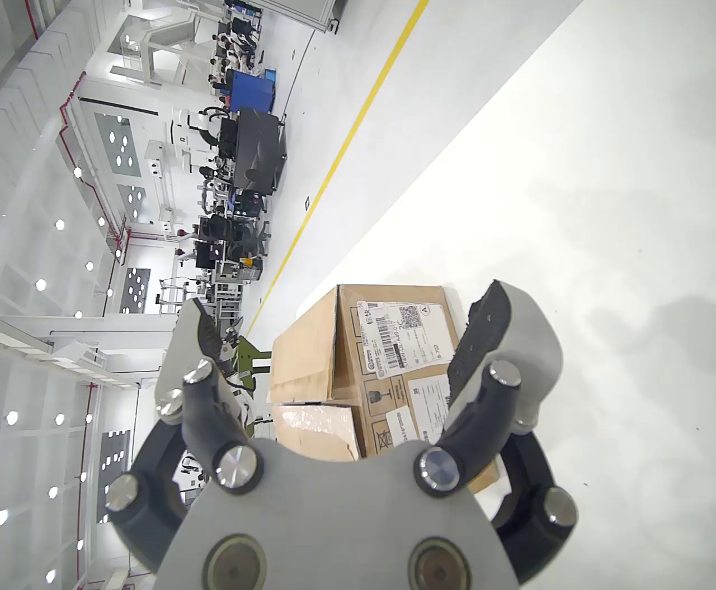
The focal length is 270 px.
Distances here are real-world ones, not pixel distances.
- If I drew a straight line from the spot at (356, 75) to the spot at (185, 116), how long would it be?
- Just about 2.99 m.
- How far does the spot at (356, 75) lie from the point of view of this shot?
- 1.91 m from the camera.
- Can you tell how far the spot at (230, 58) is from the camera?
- Estimated at 4.36 m.
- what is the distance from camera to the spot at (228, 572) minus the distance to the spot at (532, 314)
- About -0.04 m.
